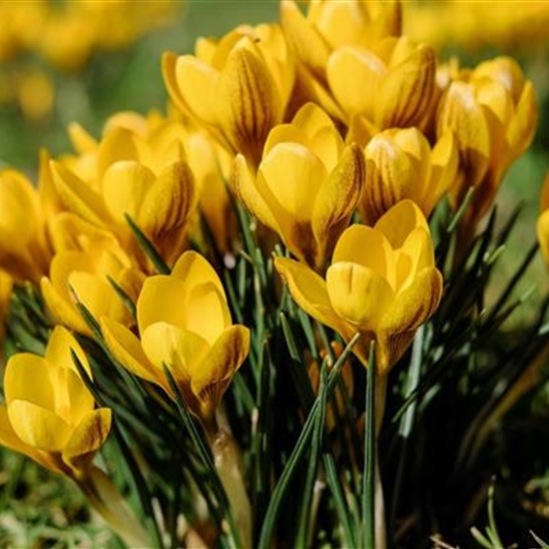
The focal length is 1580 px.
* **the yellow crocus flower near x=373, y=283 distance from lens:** 347 millimeters
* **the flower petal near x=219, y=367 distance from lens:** 354 millimeters
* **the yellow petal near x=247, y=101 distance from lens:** 389 millimeters
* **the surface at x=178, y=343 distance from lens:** 352 millimeters
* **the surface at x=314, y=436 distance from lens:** 374 millimeters
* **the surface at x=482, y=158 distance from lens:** 403 millimeters
